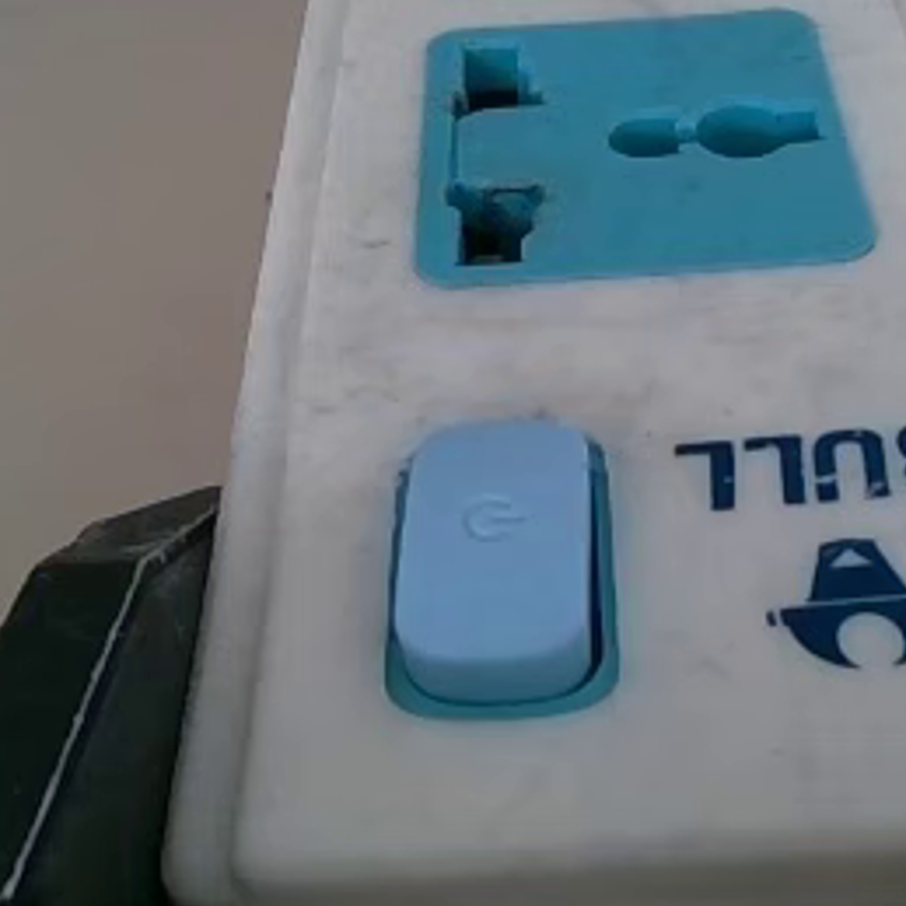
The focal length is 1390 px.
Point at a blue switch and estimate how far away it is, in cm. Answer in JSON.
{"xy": [501, 526], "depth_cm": 7.7}
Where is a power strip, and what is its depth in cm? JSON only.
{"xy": [694, 683], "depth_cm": 7.4}
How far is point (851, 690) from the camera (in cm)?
7.3
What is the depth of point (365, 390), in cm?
8.8
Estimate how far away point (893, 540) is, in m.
0.079
